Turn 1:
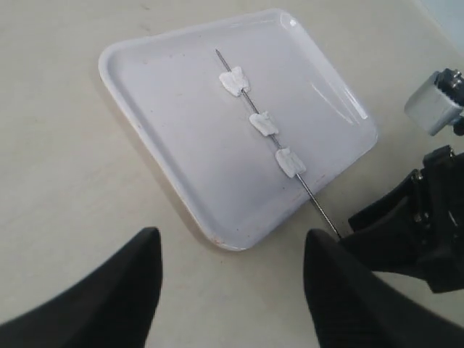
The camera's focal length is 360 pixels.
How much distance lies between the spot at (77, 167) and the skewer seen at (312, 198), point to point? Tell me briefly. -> My estimate is 19.6cm.
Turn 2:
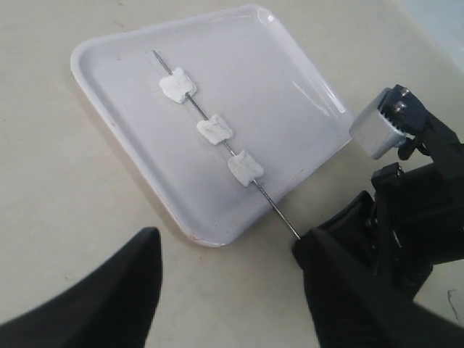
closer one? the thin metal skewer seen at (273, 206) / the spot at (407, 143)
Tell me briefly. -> The closer one is the spot at (407, 143).
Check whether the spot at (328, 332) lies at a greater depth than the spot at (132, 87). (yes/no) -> No
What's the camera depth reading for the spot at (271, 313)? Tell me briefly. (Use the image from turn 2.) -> 26.7cm.
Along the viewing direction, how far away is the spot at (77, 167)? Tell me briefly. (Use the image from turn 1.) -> About 24.3cm from the camera.
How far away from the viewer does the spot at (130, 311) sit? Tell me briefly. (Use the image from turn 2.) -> Depth: 8.8cm.
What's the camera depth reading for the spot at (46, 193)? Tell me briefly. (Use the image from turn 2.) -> About 23.0cm.
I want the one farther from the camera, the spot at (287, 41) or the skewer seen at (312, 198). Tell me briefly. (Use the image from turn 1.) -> The spot at (287, 41), by depth.
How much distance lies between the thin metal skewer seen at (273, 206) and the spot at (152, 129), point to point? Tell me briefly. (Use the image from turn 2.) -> Close to 12.0cm.
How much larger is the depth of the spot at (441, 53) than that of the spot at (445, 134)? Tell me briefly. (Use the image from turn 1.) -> by 10.7cm
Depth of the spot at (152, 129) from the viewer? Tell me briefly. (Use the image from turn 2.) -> Somewhere near 28.4cm.
